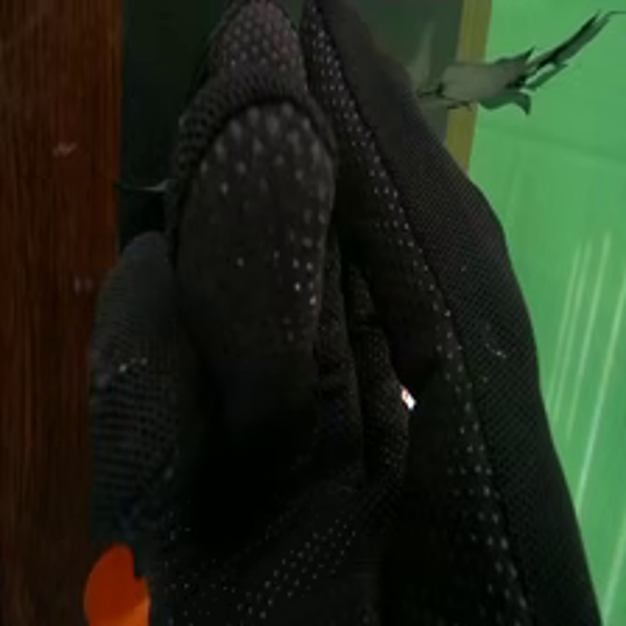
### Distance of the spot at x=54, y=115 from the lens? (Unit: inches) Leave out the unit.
2.7

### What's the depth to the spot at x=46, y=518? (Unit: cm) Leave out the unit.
8.0

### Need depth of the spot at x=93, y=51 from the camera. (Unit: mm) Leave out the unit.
73

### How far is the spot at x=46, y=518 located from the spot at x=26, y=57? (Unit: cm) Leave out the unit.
6.2

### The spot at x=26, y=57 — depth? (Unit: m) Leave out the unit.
0.066

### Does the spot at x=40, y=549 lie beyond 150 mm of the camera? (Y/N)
N.

